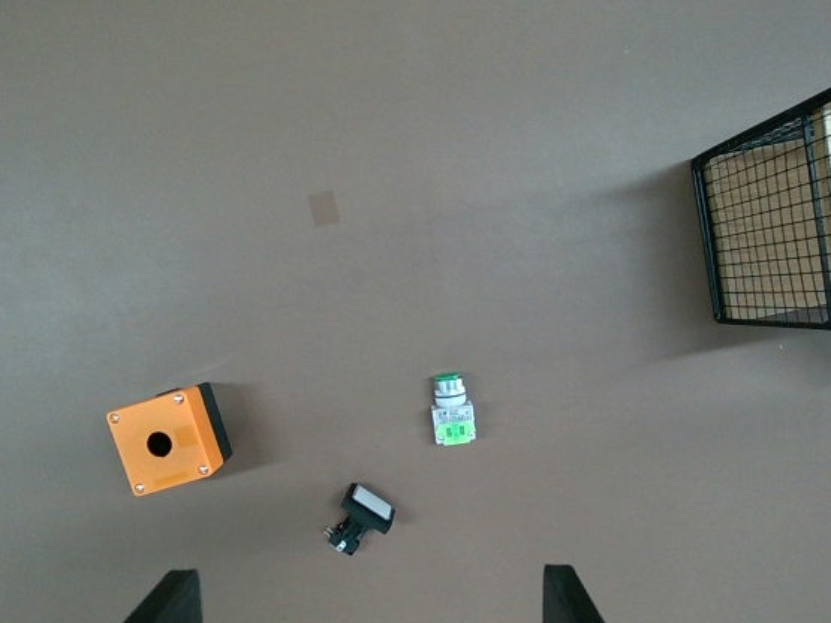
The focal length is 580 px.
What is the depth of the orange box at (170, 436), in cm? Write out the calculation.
True span ≈ 7.7 cm
Edges: (157, 397), (185, 482)
Span in pixels = √((185 − 157)² + (482 − 397)²) = 89 px
Depth = focal length × true span ÷ span in pixels = 580 × 7.7 ÷ 89 = 50.2 cm
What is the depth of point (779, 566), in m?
0.58
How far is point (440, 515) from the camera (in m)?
0.57
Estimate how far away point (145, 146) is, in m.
0.53
